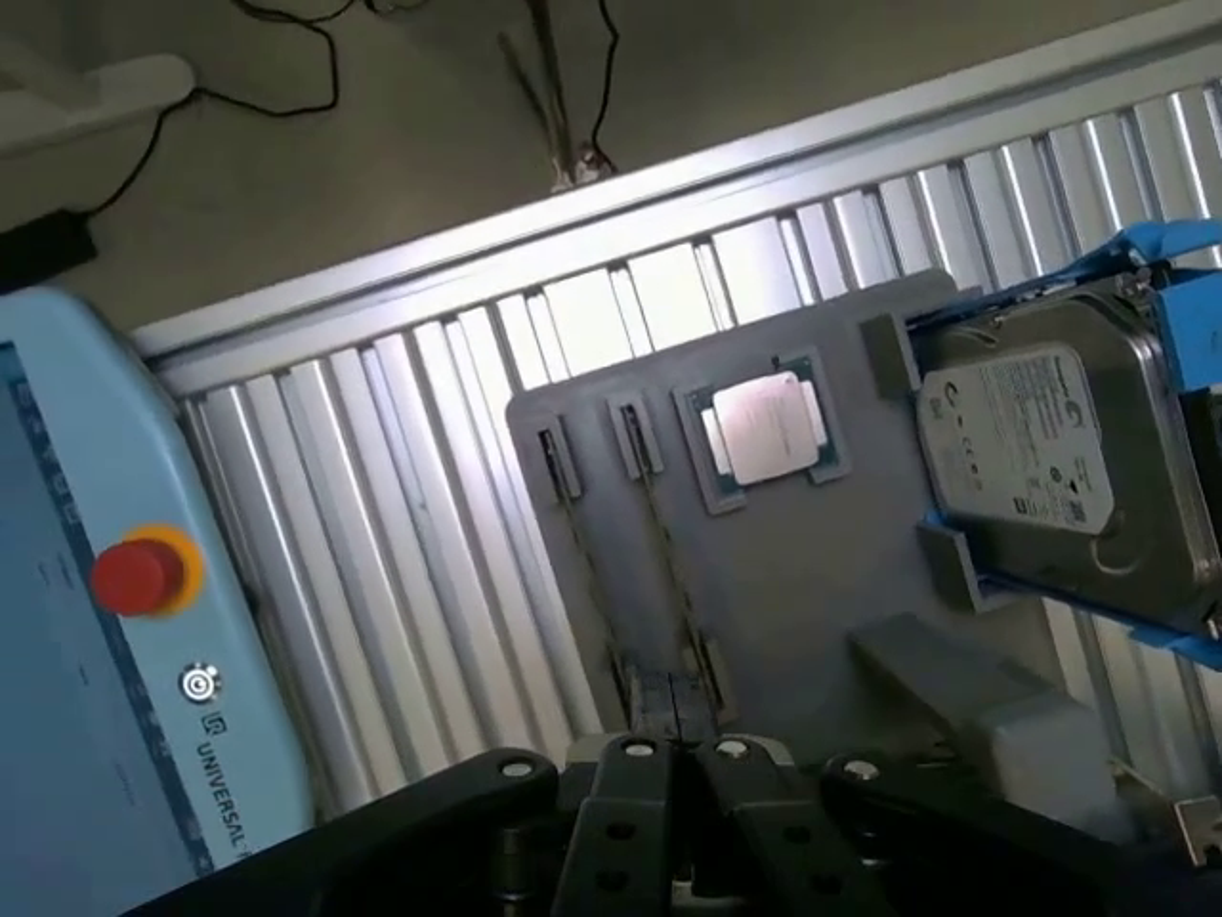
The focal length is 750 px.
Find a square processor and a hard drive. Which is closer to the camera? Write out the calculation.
Square processor: at (764, 426), depth ≈ 31.9 cm
Hard drive: at (1041, 447), depth ≈ 24.2 cm
Depths: 24.2 < 31.9
Closer: hard drive
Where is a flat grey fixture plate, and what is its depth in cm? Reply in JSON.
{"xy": [802, 593], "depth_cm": 33.6}
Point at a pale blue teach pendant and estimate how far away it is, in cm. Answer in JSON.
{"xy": [96, 669], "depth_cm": 30.9}
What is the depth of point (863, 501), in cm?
33.4
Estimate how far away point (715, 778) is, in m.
0.100
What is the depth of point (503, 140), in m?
1.155
